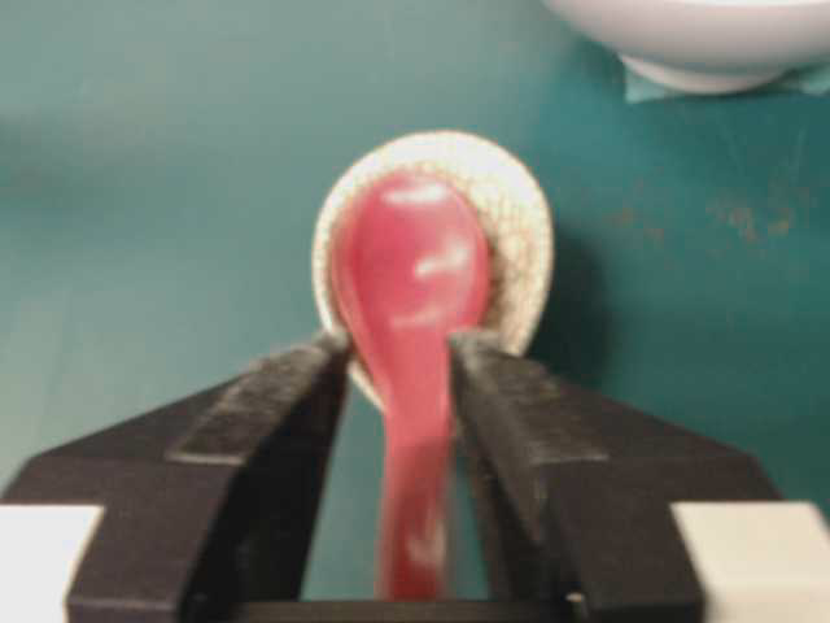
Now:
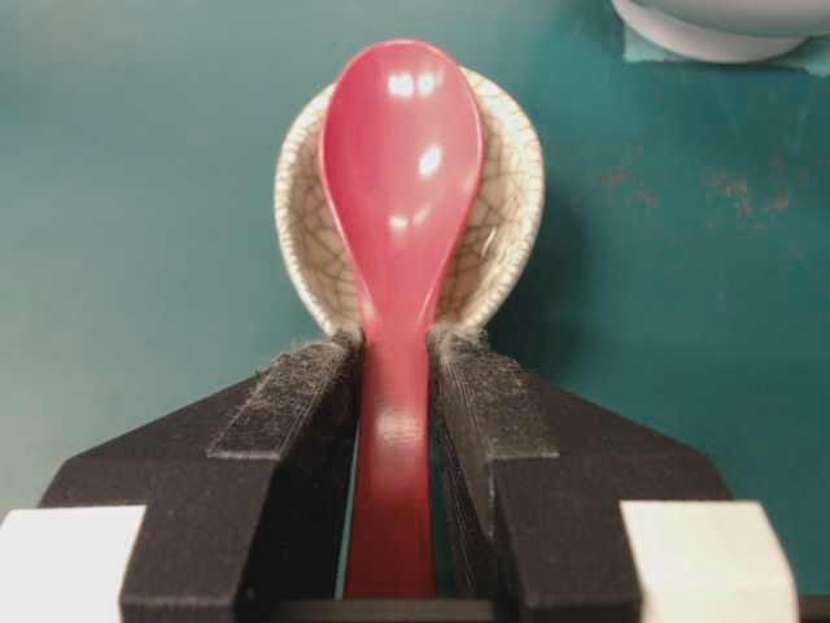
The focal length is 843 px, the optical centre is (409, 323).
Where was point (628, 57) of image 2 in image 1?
[629, 98]
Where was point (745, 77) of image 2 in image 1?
[742, 104]
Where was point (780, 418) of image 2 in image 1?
[789, 433]
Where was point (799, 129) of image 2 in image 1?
[797, 151]
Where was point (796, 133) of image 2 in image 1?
[794, 155]
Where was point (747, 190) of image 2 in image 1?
[749, 216]
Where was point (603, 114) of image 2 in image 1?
[610, 156]
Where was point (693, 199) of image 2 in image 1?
[698, 230]
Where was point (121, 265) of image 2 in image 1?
[188, 341]
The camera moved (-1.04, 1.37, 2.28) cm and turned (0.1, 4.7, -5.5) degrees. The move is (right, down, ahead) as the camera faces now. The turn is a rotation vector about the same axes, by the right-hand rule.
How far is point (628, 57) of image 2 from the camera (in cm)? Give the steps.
Match in image 1: (629, 98)
Lens distortion: small
With the camera's turn undone = (629, 98) rotated by (-0.1, -4.7, 5.5) degrees = (576, 122)
Parallax in y = 122 - 57 = 65 px
Pixels from centre = 122 - 323 = -201 px
Depth = (focal length · move down - pixels from centre · move ahead) / parallax = (843 · 1.37 - (-201) · 2.28) / 65 = (1154.91 - (-458.28)) / 65 = 1613.19 / 65 = 24.8 cm
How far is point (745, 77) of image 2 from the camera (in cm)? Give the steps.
Match in image 1: (742, 104)
Lens distortion: small
With the camera's turn undone = (742, 104) rotated by (-0.1, -4.7, 5.5) degrees = (683, 141)
Parallax in y = 141 - 77 = 64 px
Pixels from centre = 141 - 323 = -182 px
Depth = (focal length · move down - pixels from centre · move ahead) / parallax = (843 · 1.37 - (-182) · 2.28) / 64 = (1154.91 - (-414.96)) / 64 = 1569.87 / 64 = 24.5 cm
